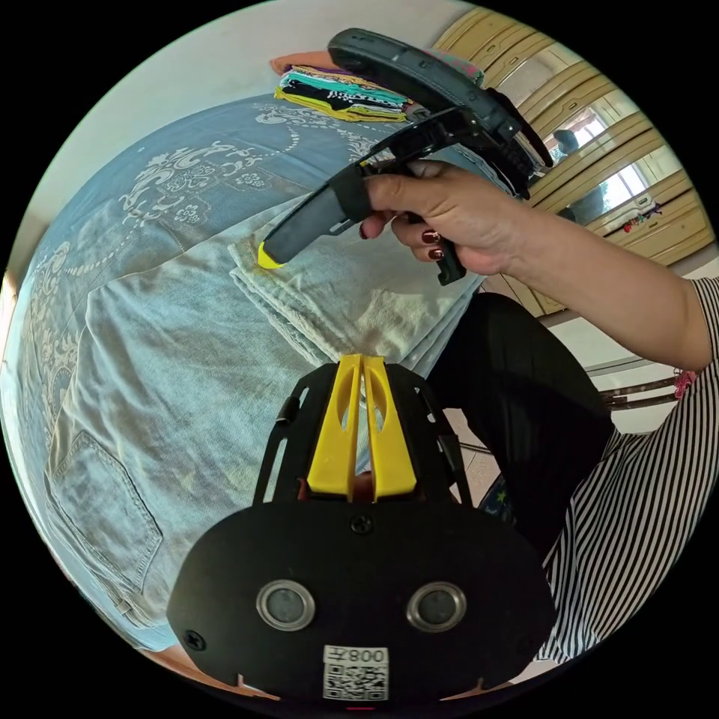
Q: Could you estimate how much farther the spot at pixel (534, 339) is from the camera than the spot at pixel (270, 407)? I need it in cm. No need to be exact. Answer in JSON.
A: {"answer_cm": 8}
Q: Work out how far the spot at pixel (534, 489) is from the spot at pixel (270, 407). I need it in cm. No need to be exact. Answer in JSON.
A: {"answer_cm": 41}
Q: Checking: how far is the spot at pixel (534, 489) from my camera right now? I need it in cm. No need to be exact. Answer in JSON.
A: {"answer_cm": 24}
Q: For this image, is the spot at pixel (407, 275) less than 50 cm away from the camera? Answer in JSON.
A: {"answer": true}
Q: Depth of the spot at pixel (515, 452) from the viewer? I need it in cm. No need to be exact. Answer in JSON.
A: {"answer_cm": 29}
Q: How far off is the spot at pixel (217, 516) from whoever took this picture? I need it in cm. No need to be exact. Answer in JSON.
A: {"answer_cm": 16}
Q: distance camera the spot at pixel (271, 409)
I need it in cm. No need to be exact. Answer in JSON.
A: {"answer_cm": 20}
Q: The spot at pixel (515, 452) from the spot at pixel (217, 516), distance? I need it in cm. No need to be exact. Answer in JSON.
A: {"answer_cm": 45}
